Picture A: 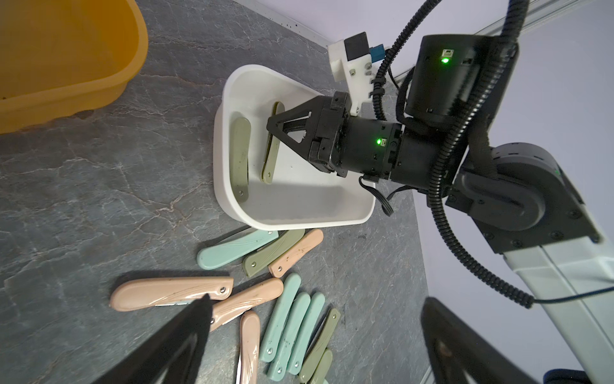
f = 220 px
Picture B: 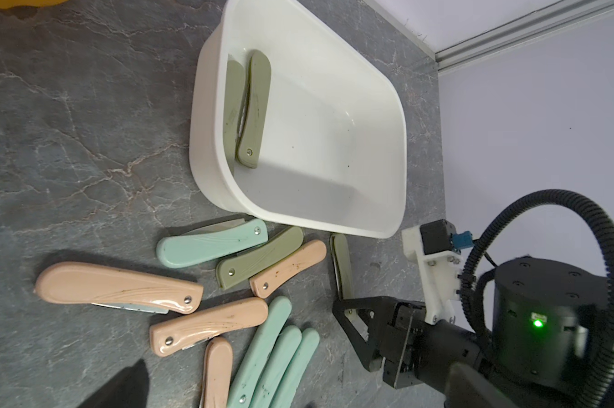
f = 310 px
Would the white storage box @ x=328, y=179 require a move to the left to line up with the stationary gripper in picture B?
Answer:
yes
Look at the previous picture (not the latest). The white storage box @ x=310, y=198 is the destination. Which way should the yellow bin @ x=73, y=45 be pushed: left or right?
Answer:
right
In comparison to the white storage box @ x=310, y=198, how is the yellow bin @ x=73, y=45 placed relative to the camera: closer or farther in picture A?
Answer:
closer
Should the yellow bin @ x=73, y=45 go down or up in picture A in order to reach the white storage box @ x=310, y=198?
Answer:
down
